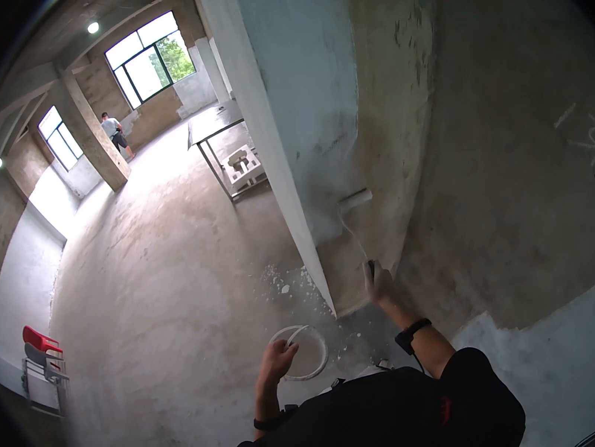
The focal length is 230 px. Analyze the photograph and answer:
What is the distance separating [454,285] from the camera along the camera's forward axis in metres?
0.78

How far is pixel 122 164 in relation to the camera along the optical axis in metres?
3.88

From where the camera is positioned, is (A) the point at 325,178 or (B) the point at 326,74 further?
(A) the point at 325,178

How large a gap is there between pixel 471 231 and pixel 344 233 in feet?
1.41

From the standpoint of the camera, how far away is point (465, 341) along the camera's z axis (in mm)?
780

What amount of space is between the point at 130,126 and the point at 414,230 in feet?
23.24

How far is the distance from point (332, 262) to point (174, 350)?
5.297 ft

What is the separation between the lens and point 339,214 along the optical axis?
24.61 inches

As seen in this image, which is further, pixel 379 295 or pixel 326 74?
pixel 379 295

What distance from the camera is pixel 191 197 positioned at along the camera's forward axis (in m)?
2.78

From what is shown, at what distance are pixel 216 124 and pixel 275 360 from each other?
220.4 cm

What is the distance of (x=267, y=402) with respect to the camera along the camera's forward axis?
37.5 cm

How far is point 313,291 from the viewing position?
1.67m

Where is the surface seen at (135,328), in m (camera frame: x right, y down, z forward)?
(-1.622, 0.990, 1.660)

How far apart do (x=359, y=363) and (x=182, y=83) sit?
23.336 feet

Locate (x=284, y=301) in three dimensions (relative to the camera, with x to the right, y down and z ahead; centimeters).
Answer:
(-10.3, 59.8, 169.1)

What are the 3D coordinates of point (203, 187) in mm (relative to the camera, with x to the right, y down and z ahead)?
(-1273, -491, 2906)

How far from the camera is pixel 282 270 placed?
5.973 feet

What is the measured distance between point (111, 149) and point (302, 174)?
17.701ft

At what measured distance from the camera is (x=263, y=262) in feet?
6.52
